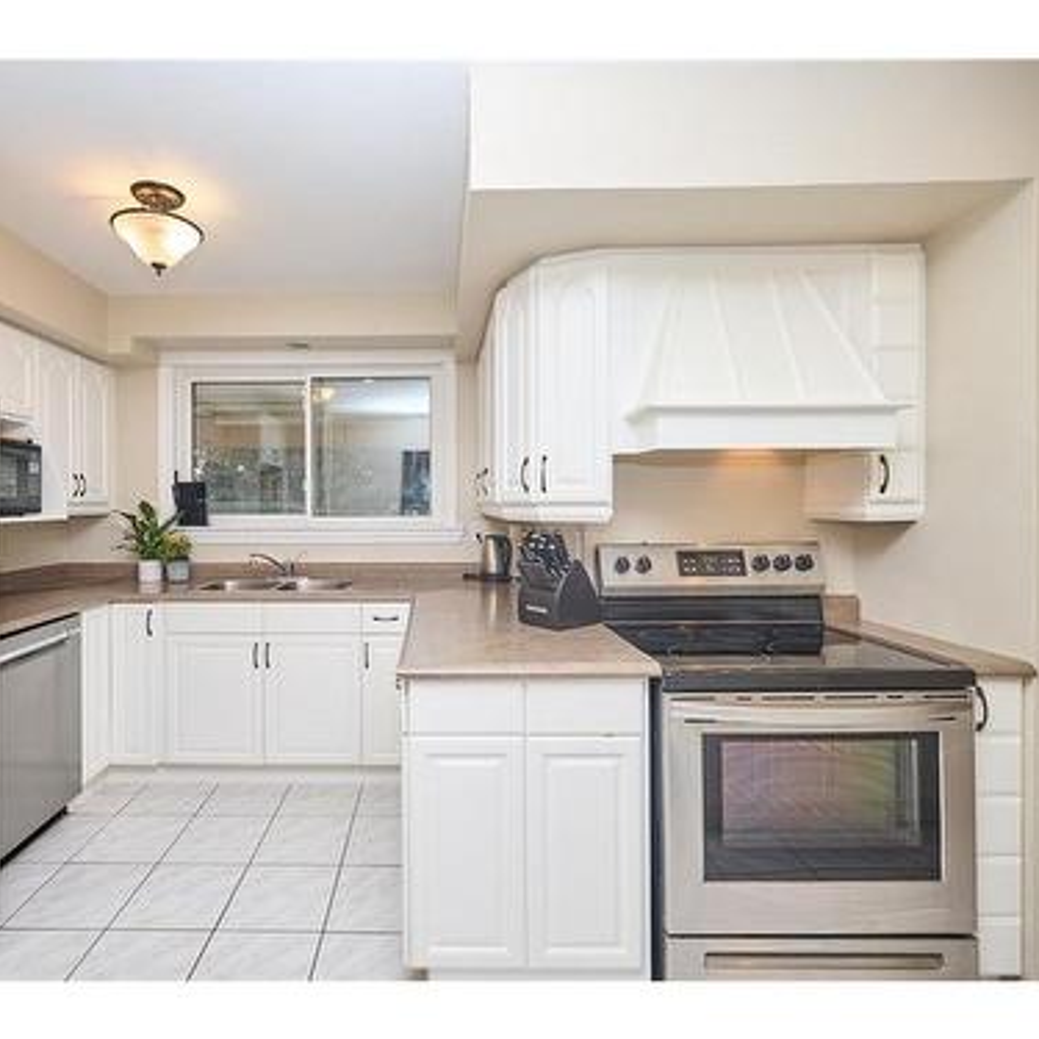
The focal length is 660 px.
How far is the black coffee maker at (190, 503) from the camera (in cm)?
374.2
